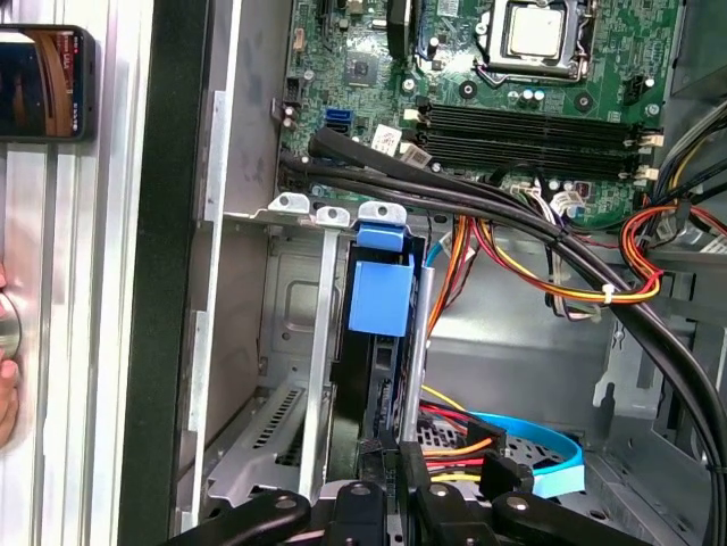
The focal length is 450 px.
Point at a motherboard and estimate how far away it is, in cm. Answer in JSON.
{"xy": [483, 85], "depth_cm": 29.2}
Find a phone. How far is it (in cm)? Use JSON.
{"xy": [47, 59], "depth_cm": 30.9}
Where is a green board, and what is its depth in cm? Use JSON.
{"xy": [634, 29], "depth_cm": 28.4}
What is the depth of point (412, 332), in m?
0.177
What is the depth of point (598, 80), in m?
0.288
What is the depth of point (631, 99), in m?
0.280
